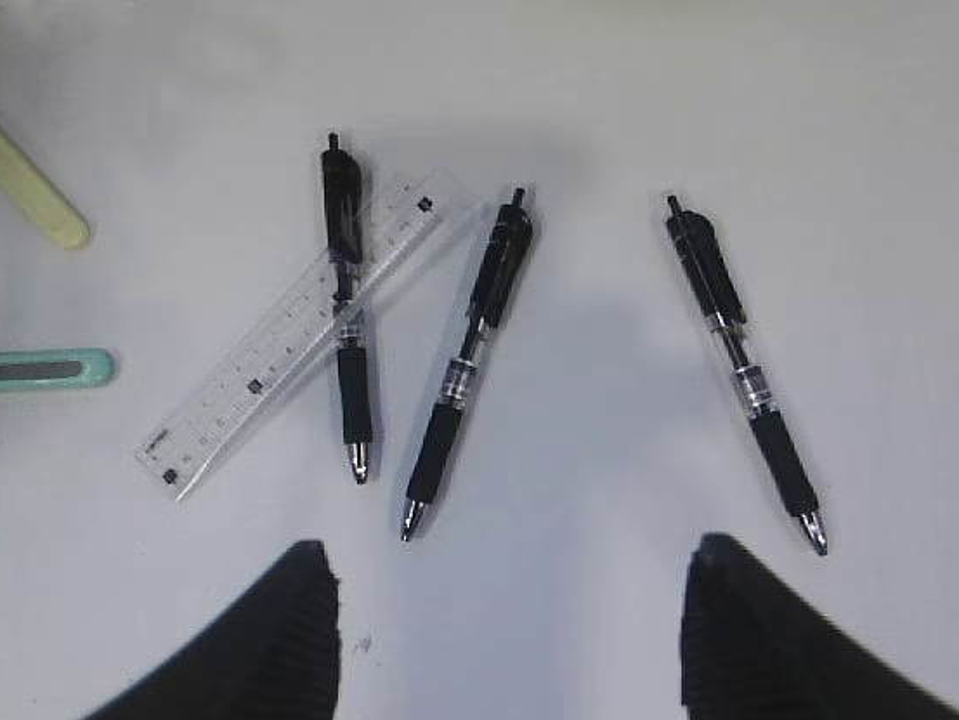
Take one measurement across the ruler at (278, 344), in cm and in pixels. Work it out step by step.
True span ≈ 17.3 cm
Edges: (148, 469), (453, 179)
Span in the image = √((453 − 148)² + (469 − 179)²) = 421 px
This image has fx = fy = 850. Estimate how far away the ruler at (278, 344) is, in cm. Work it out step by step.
Distance from the camera = focal length × true span / span in the image = 850 × 17.3 / 421 = 34.9 cm
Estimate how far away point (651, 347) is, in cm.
33.4
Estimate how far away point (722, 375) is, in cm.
32.9
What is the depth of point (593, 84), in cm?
35.6
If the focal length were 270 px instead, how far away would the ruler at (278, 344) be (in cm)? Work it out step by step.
Distance from the camera = focal length × true span / span in the image = 270 × 17.3 / 421 = 11.1 cm
